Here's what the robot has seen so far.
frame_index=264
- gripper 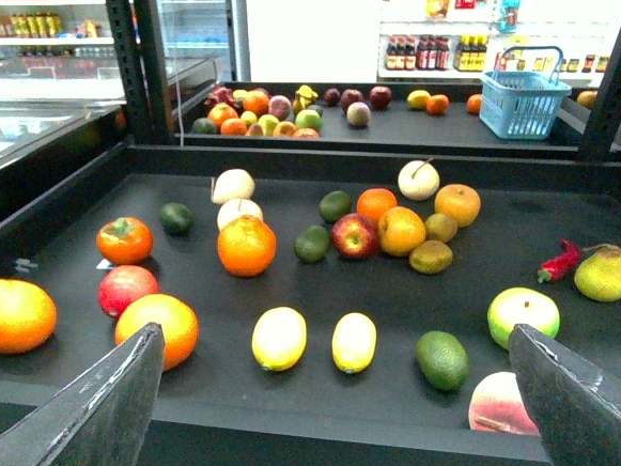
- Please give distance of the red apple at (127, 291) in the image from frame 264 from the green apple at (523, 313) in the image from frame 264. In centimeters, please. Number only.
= 53
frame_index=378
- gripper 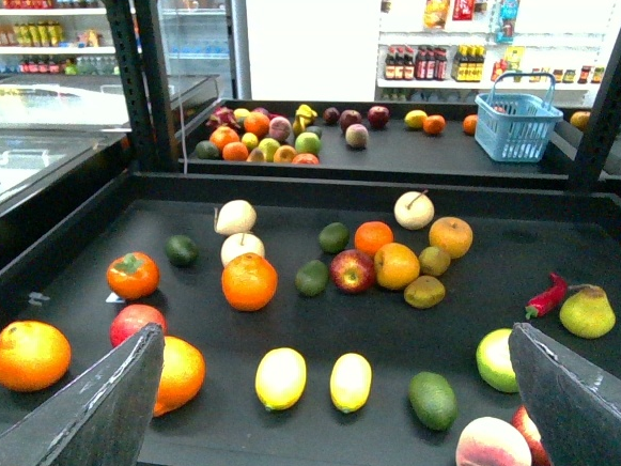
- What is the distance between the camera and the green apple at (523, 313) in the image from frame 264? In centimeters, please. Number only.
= 55
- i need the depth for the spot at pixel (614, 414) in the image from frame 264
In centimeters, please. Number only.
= 7
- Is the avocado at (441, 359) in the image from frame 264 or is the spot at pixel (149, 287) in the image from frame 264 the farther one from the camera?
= spot at pixel (149, 287) in the image from frame 264
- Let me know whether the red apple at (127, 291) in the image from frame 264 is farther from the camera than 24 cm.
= yes
